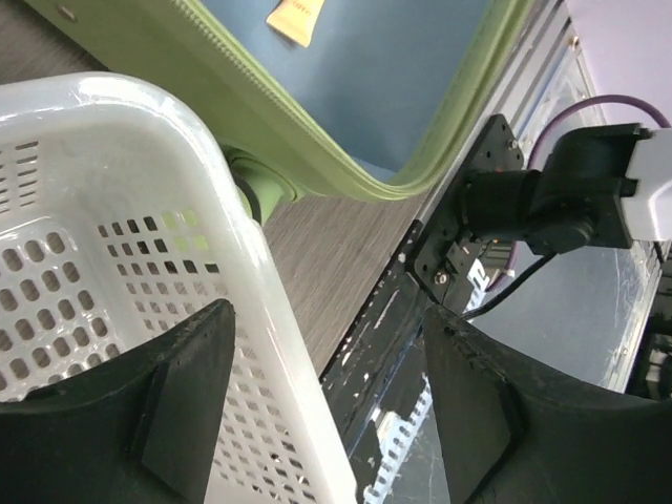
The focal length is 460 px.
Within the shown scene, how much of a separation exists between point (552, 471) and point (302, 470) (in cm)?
17.1

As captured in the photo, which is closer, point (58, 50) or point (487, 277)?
point (58, 50)

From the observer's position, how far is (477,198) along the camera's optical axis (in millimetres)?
402

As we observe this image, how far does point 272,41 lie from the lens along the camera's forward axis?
285 mm

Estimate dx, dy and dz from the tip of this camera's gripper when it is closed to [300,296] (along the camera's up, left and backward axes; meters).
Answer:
(-0.013, 0.022, -0.170)

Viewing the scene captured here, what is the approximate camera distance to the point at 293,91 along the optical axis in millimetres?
298

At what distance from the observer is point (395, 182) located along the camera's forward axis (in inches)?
8.35

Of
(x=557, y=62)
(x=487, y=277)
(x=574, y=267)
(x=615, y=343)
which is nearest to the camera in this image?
(x=487, y=277)

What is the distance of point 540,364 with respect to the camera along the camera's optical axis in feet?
0.300

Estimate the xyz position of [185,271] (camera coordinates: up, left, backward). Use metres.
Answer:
(-0.008, 0.064, -0.191)

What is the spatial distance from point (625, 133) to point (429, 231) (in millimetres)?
159

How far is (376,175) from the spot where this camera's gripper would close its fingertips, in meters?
0.094

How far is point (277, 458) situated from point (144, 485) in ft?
0.515

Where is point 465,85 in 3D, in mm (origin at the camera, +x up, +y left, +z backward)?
(87, -67, -236)

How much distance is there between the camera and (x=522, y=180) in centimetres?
37.6

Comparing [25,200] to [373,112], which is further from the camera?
[373,112]

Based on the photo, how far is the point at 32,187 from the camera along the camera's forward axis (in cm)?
17.4

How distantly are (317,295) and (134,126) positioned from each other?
204 mm

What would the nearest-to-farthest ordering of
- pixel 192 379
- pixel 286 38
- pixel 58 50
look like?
pixel 192 379 → pixel 58 50 → pixel 286 38

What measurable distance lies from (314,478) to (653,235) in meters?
0.266

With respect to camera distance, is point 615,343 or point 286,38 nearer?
point 286,38

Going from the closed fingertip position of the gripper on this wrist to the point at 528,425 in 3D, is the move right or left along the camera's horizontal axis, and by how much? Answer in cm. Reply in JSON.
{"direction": "right", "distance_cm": 3.2}

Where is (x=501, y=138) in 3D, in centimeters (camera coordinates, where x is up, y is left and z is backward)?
(11.5, -16.7, -45.8)

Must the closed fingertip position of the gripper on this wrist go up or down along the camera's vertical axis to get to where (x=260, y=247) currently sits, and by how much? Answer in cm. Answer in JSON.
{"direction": "up", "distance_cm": 2.1}

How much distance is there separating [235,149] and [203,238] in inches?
3.00

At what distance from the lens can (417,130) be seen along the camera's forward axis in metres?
0.236

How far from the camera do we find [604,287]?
672 millimetres
